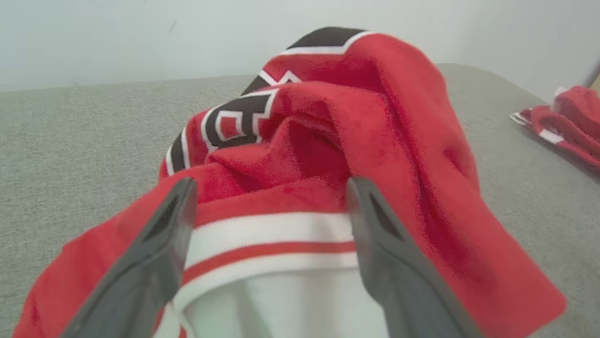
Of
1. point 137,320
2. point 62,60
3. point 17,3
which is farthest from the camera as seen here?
point 62,60

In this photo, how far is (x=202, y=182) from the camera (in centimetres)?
12.5

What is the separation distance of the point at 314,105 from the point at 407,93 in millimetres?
29

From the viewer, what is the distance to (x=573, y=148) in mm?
374

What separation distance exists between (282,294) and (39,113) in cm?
26.0

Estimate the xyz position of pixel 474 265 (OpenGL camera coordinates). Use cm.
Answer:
(5.2, -2.9, -11.4)

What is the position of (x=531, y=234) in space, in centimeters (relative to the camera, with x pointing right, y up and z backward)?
(15.9, -4.5, -26.8)

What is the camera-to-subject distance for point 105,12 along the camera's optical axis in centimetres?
42.4

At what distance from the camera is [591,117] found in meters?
0.377

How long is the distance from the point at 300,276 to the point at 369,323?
0.085 ft

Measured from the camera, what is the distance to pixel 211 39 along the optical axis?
0.511 m

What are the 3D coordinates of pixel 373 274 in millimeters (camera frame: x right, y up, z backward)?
(16, -23, -82)

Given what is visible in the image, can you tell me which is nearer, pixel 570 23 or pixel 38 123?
pixel 38 123

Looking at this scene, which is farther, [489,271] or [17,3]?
[17,3]

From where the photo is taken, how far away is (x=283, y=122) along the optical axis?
0.126m

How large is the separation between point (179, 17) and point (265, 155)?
0.421m

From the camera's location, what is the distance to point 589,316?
224mm

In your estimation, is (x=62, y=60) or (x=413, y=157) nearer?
(x=413, y=157)

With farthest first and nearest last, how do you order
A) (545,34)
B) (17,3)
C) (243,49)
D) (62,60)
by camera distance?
(545,34) → (243,49) → (62,60) → (17,3)

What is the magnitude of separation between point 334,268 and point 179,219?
49 mm

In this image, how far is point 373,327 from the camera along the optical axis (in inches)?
4.45

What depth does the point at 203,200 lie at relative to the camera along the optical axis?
12.2 cm

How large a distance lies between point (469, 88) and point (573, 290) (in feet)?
1.002
